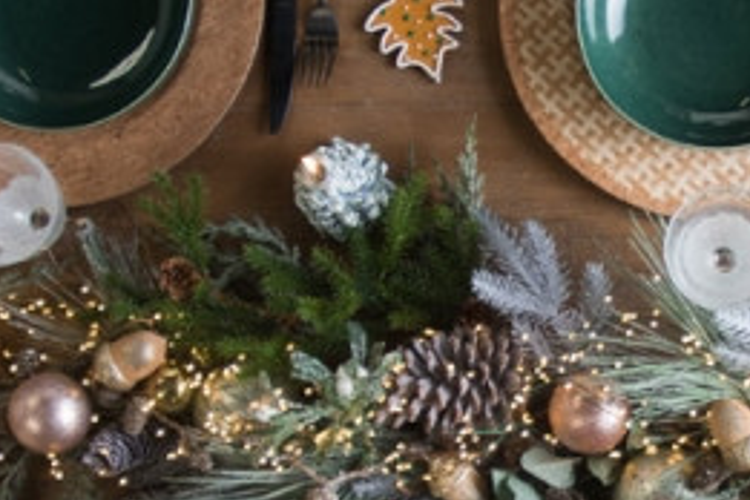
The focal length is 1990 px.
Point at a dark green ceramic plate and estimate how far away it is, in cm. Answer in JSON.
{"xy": [716, 10], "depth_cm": 150.9}
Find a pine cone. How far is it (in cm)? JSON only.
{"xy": [455, 383], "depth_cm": 139.8}
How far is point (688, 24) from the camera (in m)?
1.51
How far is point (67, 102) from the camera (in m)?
1.53
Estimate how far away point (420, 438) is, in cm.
144.4
